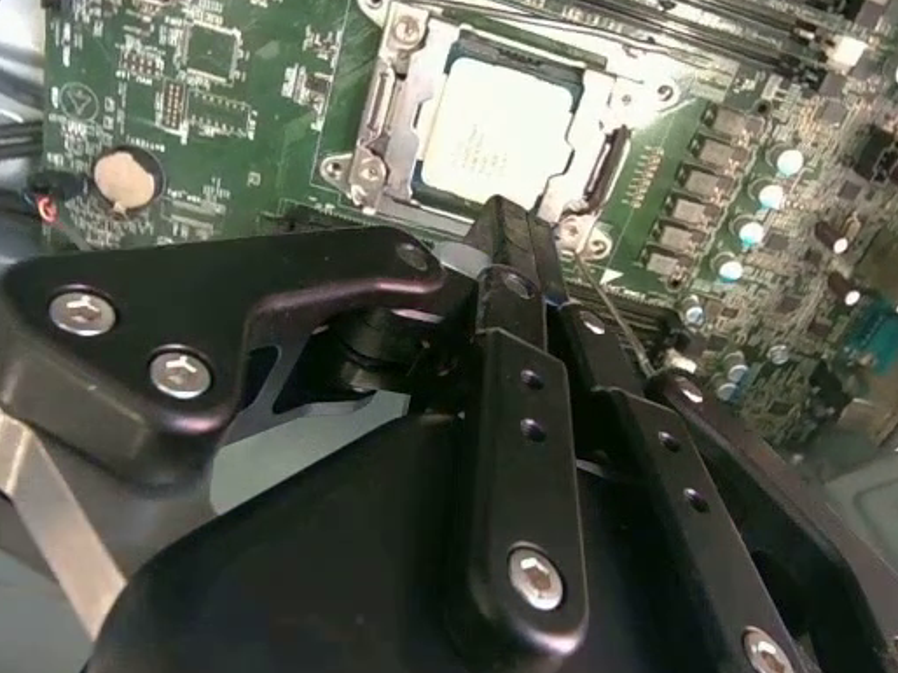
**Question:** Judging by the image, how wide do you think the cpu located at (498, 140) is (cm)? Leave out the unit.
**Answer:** 4.6

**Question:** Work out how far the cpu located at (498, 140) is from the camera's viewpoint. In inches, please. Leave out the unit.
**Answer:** 8.6

